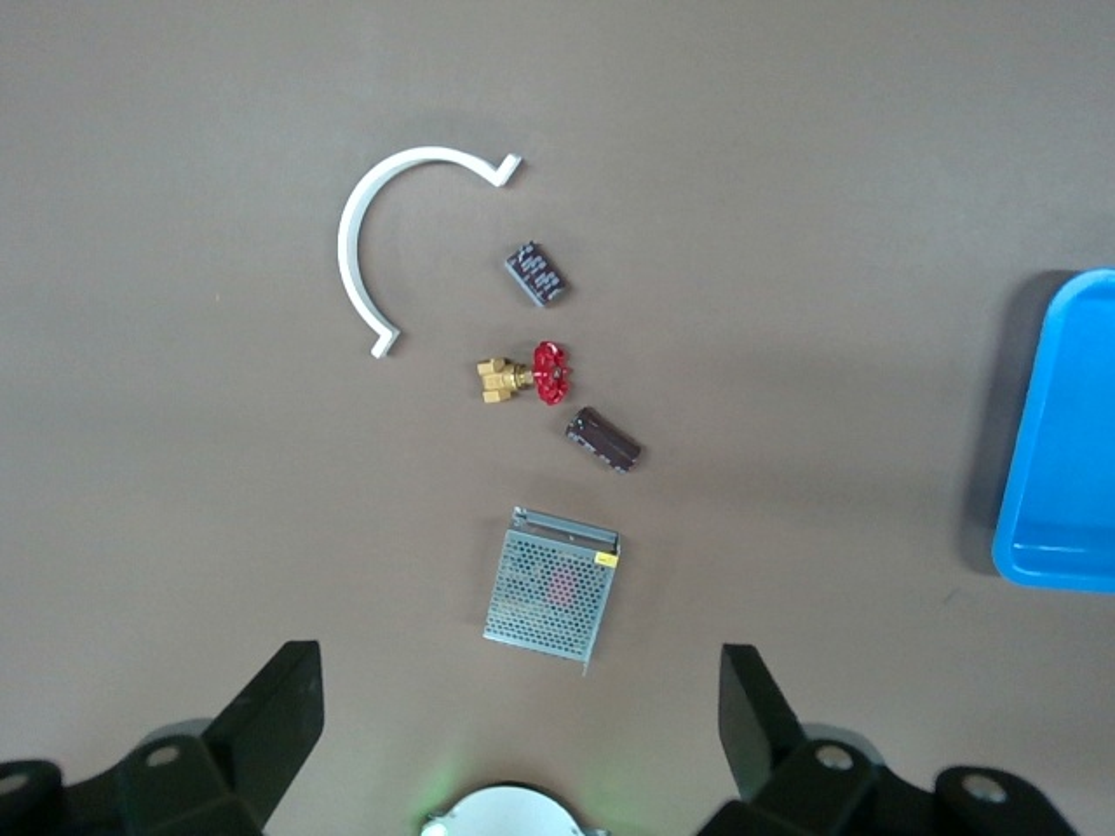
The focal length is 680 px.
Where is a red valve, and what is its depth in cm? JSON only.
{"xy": [551, 373], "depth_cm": 54.3}
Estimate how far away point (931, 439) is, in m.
0.574
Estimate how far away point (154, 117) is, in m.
0.555
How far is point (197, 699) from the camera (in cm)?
69.6
